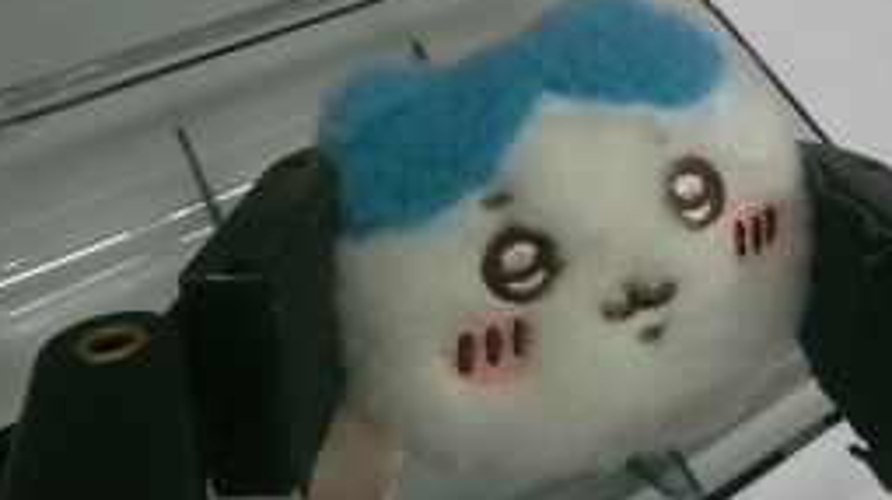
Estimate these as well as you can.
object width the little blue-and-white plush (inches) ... 2.0
